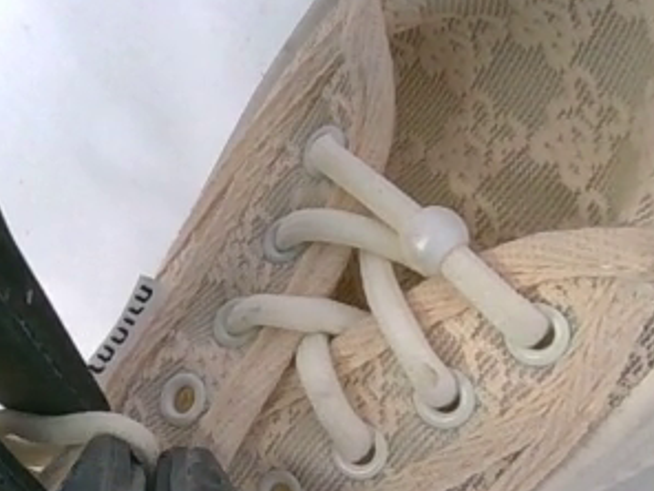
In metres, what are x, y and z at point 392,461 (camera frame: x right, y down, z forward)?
(0.009, 0.032, 0.144)

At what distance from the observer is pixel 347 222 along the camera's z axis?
0.488ft

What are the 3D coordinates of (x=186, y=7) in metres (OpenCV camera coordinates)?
(-0.037, -0.061, 0.249)

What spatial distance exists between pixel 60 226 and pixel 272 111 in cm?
12.7

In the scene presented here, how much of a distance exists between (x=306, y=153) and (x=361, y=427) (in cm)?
4.7

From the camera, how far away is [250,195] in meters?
0.17

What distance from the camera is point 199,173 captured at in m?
0.24

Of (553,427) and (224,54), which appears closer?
(553,427)

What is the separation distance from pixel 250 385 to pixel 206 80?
0.370 ft

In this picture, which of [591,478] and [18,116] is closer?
[591,478]

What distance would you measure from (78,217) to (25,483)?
14.7 centimetres

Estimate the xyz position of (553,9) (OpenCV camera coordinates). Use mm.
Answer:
(32, -34, 150)

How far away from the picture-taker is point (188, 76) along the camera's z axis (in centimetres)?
24.7

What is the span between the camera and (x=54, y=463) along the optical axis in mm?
144

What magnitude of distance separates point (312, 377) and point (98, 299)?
13.2 centimetres

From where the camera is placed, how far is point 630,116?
5.66 inches

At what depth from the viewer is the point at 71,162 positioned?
27.2 centimetres

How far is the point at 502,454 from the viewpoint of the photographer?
0.14 m

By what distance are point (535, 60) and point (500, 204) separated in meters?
0.02

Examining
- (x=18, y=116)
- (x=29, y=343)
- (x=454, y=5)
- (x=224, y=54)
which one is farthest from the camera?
(x=18, y=116)

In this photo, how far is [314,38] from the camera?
166 mm

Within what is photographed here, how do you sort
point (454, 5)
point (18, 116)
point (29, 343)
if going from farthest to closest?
point (18, 116) > point (454, 5) > point (29, 343)

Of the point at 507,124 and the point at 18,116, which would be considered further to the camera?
the point at 18,116
